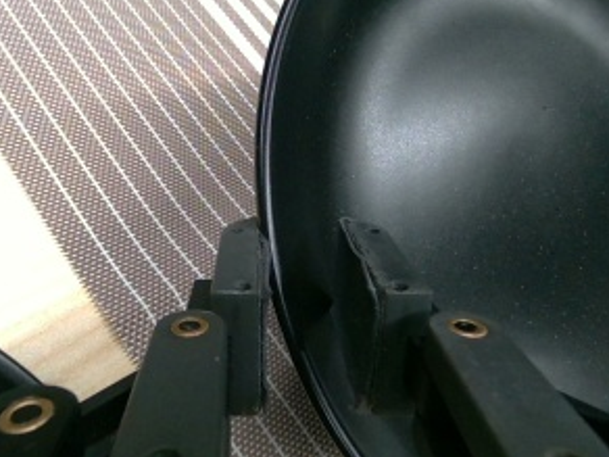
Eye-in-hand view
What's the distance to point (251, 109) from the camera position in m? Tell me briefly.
About 0.245m from the camera.
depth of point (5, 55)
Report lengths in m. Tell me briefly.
Estimated at 0.183m.
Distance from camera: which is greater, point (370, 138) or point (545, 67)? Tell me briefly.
Point (545, 67) is further.
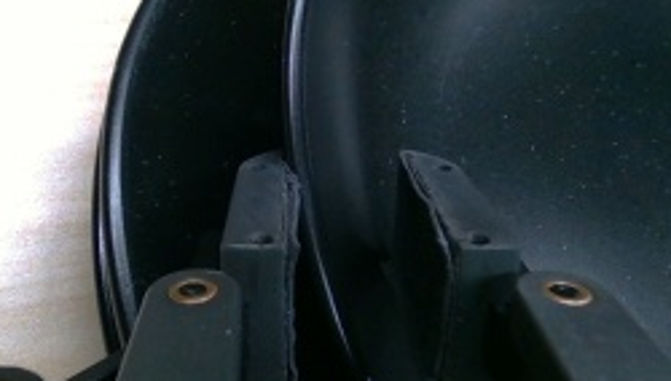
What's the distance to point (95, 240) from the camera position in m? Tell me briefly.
About 0.086m from the camera.
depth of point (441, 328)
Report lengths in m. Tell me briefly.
Estimated at 0.079m.
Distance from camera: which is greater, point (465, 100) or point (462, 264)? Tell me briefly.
Point (465, 100) is further.
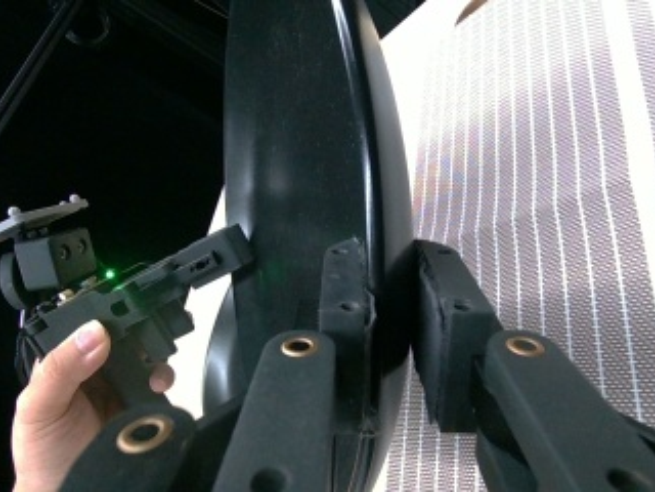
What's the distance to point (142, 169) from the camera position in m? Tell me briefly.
About 1.473m from the camera.
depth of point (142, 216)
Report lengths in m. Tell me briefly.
Estimated at 1.442m.
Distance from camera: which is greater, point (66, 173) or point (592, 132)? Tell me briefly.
Point (66, 173) is further.
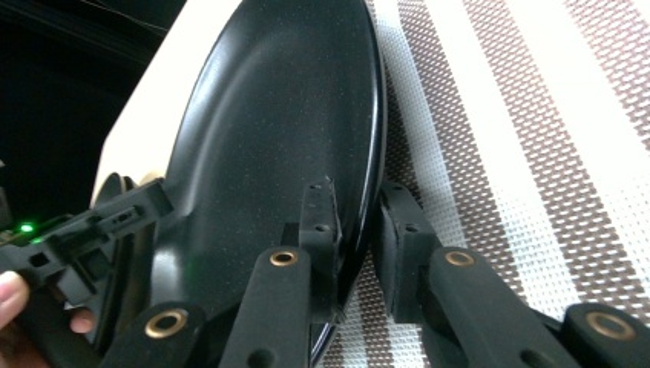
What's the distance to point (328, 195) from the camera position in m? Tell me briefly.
About 0.094m from the camera.
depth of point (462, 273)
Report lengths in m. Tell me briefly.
Estimated at 0.062m.
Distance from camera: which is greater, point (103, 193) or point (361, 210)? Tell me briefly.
Point (103, 193) is further.
